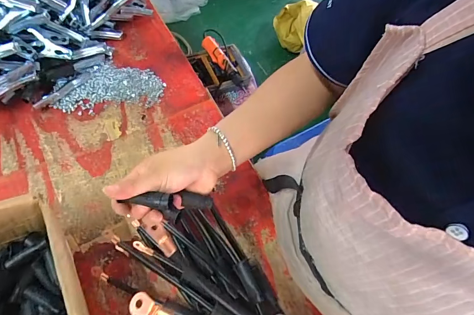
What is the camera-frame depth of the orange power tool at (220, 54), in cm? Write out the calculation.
Edge pixels: (204, 37), (229, 71)
Real size across the view: about 15.4 cm
Apparent size = sqrt((229 - 204)^2 + (71 - 37)^2) = 42 px
Focal length: about 310 px
Distance from the camera = focal length * real size / apparent size = 310 * 15.4 / 42 = 113.7 cm
